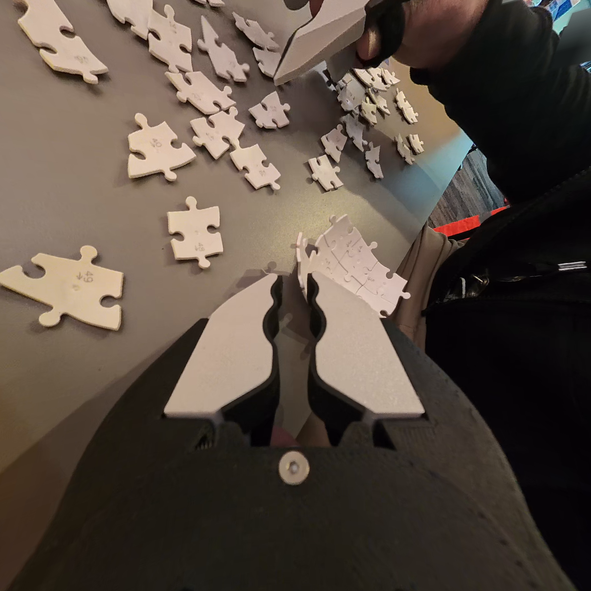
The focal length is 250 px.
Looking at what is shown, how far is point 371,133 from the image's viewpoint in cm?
28.2

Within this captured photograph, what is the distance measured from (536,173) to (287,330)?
0.368m

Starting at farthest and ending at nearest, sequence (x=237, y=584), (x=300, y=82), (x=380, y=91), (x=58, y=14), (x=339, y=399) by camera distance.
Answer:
1. (x=380, y=91)
2. (x=300, y=82)
3. (x=58, y=14)
4. (x=339, y=399)
5. (x=237, y=584)

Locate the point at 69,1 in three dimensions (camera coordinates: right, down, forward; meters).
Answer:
(-0.116, -0.150, 0.126)

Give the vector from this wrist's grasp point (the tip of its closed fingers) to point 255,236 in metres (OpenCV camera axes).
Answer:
(-0.026, -0.027, 0.016)

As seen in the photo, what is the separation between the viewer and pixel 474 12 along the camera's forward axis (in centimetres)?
20.4

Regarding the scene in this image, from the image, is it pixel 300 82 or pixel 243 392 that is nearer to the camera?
pixel 243 392

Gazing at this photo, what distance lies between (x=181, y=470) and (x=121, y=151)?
0.146 m

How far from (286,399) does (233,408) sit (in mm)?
87

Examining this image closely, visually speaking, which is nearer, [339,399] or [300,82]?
[339,399]

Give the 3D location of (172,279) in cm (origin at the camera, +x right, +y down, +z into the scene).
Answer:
(-6.2, -0.8, 12.4)

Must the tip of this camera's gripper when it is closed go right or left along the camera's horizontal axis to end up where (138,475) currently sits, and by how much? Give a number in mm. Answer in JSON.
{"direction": "left", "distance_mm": 33}

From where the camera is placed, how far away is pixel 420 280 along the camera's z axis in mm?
319

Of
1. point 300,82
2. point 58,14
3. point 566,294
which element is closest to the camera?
point 58,14

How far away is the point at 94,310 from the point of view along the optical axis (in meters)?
0.102

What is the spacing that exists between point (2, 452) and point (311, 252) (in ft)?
0.551

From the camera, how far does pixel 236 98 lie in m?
0.177

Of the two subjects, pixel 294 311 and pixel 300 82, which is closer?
pixel 294 311

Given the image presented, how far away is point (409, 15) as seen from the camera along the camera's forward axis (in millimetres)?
189

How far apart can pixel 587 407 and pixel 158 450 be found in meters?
0.264

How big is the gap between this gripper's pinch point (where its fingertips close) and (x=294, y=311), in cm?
2.8

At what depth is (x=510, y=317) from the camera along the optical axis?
22.3 cm

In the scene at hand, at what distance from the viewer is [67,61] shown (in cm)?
11.7

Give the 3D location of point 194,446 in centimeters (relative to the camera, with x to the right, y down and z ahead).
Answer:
(-2.3, 3.4, 5.6)

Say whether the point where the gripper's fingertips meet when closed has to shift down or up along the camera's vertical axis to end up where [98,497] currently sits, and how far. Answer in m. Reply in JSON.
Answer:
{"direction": "down", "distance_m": 0.049}

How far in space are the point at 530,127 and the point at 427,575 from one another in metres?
0.393

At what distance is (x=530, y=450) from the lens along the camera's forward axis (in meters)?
0.187
